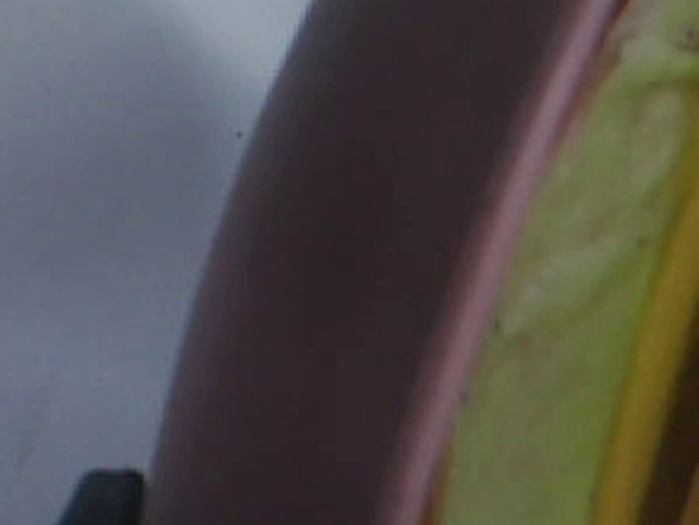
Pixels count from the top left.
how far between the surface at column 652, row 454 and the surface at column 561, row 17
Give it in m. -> 0.079
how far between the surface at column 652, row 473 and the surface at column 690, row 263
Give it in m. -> 0.024
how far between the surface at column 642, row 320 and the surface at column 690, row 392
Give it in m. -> 0.011
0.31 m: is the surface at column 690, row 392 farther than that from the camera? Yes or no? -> no
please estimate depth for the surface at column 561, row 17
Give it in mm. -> 68
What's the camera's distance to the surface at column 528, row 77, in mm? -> 67
